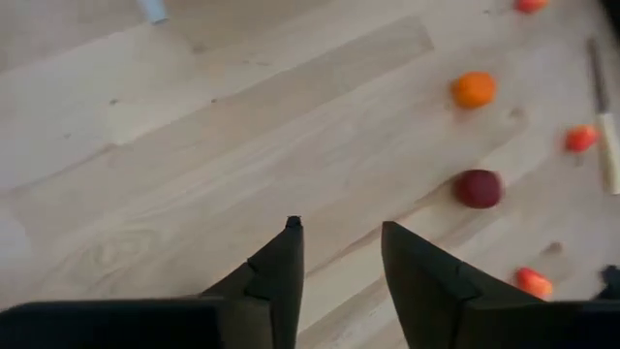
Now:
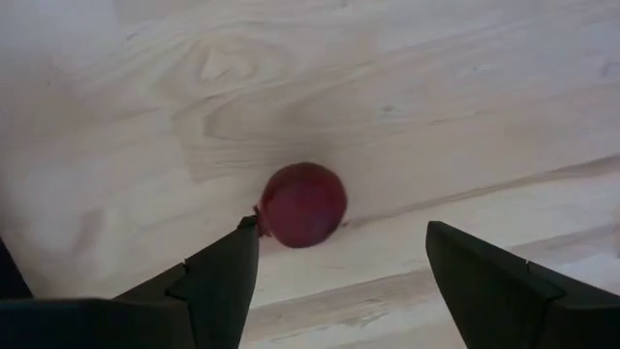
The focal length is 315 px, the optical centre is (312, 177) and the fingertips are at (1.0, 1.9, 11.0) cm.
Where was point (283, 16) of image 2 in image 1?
[149, 211]
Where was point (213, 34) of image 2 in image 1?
[104, 234]
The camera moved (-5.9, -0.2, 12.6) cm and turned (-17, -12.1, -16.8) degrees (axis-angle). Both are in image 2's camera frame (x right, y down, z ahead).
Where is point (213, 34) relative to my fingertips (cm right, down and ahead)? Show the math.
In image 1: (104, 234)
Lens distortion: small
With the camera's turn undone = (104, 234) rotated by (17, 12.1, 16.8) degrees = (192, 92)
Disparity in y = 92 - 34 = 58 px
Pixels from centre = 92 - 177 = -85 px
Depth = (focal length * move down - pixels from centre * move ahead) / disparity = (315 * (-0.2) - (-85) * 12.6) / 58 = (-63 - (-1071)) / 58 = 1008 / 58 = 17.4 cm
Right of the camera = (x - centre x) * depth / focal length = (213 - 312) * 17.4 / 315 = -5.5 cm
Down from the camera = (y - centre y) * depth / focal length = (34 - 177) * 17.4 / 315 = -7.9 cm
From the fingertips = (right, down, depth) - fingertips = (-5.5, -7.9, 17.4) - (1.0, 1.9, 11.0) = (-6.5, -9.8, 6.4) cm
If I closed now, would that point be between the fingertips? no
